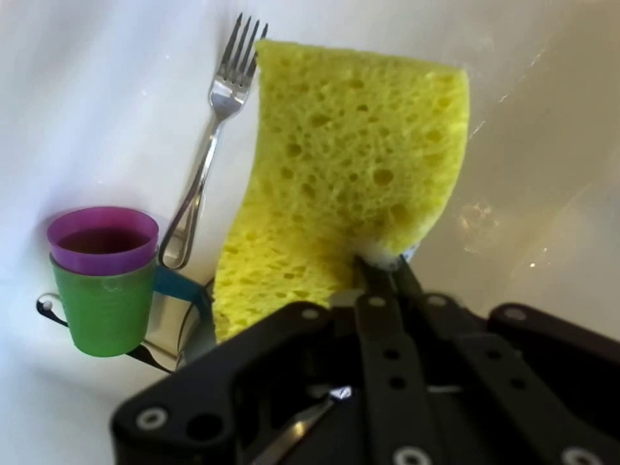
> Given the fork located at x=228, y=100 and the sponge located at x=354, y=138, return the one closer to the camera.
the sponge
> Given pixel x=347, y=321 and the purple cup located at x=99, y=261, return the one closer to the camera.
pixel x=347, y=321
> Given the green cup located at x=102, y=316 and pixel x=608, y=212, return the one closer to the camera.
the green cup located at x=102, y=316
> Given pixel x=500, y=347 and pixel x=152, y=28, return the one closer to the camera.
pixel x=500, y=347
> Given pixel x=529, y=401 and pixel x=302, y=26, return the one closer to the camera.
pixel x=529, y=401
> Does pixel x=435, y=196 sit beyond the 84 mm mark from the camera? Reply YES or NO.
YES
